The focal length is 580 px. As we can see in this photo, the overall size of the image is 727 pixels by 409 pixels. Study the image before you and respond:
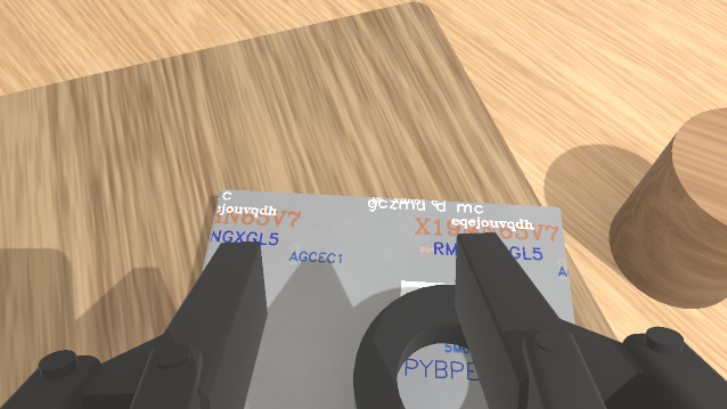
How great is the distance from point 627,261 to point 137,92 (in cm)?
21.1

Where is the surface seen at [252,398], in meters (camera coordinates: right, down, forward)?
(-0.033, 0.058, 0.175)

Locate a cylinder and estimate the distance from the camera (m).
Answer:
(679,219), 0.175 m

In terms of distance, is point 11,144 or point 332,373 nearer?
point 332,373

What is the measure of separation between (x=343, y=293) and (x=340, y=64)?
11.7 centimetres

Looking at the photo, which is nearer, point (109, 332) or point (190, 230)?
point (109, 332)

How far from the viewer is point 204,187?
23.0 cm

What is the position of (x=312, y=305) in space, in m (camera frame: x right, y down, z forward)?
(-0.017, 0.033, 0.190)

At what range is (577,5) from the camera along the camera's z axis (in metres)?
0.28

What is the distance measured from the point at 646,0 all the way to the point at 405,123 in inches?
5.68

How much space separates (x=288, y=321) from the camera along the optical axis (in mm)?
188

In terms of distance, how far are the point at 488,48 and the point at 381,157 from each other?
0.08 meters

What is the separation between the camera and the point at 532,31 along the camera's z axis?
10.87 inches

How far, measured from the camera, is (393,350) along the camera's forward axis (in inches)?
6.44

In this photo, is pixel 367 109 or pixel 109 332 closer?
pixel 109 332

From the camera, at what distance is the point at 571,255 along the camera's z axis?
21.6cm

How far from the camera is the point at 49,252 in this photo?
216 millimetres

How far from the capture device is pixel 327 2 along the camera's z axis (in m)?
0.29
